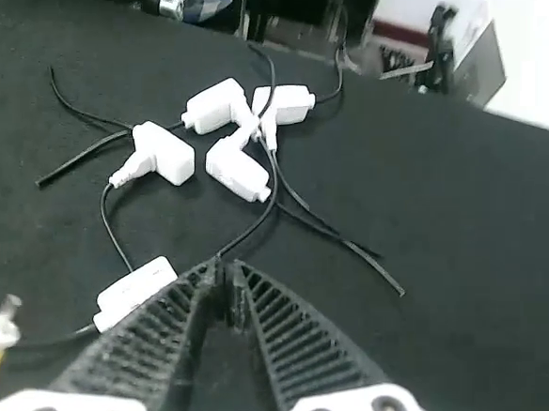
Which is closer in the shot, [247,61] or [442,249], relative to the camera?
[442,249]

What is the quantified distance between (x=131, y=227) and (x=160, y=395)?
252mm

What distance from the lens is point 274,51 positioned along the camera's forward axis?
44.2 centimetres

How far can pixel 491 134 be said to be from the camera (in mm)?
417

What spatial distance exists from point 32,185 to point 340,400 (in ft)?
1.046

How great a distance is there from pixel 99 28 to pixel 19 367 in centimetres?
32.7

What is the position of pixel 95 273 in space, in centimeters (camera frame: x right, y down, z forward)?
(-12.4, 4.7, 29.3)

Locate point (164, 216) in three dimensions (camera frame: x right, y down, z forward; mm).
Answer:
(-84, 8, 323)

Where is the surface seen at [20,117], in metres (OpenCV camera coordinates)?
(-0.215, -0.074, 0.356)

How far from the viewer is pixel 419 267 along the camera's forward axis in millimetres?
331

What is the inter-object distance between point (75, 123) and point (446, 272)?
0.325 meters

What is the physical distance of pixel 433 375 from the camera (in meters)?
0.289

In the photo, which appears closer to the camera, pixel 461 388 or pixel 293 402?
pixel 293 402

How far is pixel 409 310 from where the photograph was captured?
12.26 inches

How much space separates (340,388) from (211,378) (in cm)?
20.5

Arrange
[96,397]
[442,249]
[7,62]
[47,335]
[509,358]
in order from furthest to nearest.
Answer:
[7,62]
[442,249]
[509,358]
[47,335]
[96,397]

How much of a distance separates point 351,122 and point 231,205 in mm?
147

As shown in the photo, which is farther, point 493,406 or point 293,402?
point 493,406

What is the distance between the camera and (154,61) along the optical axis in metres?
0.412

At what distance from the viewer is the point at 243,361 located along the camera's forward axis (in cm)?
27.5

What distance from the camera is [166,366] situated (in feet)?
0.281

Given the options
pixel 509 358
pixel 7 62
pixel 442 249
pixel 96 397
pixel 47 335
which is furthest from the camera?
pixel 7 62

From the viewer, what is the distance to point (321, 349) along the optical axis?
3.68 inches
